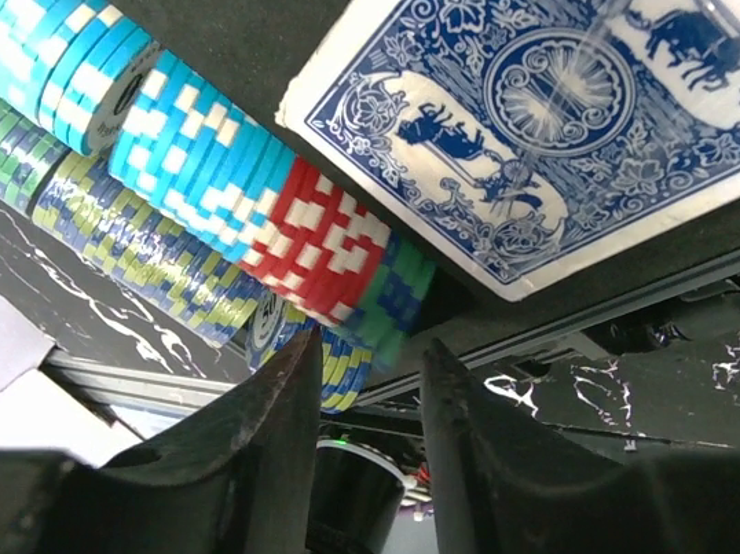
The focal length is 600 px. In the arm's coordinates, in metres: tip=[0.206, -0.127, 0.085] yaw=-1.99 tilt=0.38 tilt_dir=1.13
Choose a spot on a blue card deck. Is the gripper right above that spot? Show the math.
Blue card deck: pixel (630, 87)
Spot straight below the gripper: (372, 331)
Offset right in the picture: about 0.039 m
Offset up in the picture: about 0.078 m
Picture right, in the arm's axes = (cos(yaw), sin(yaw)) = (cos(-1.99), sin(-1.99)) = (-0.407, -0.913)
Picture up, in the arm's axes = (-sin(yaw), cos(yaw)) = (0.913, -0.407)
Move = offset right * picture right + offset up * picture up = 0.039 * (-0.407, -0.913) + 0.078 * (0.913, -0.407) = (0.055, -0.067) m
Goal = tip + move = (0.206, -0.127) + (0.055, -0.067) = (0.261, -0.194) m
Length of the move = sqrt(0.055^2 + (-0.067)^2) = 0.087 m
Lined up (within 0.02 m)? 0.087 >= 0.02, so no
